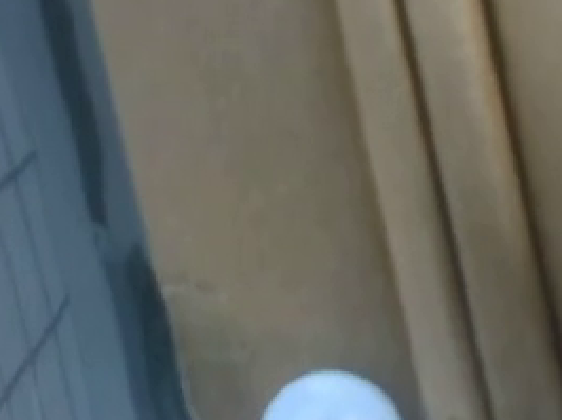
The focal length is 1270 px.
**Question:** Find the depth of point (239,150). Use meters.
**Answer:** 0.139 m.

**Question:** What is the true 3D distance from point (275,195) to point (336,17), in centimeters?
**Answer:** 2.0 cm.

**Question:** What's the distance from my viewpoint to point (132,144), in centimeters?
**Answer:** 14.2 cm.

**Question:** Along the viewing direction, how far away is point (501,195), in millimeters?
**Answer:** 132 mm.

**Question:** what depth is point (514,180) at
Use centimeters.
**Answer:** 13.2 cm.

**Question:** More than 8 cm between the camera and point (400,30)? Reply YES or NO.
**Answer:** YES.

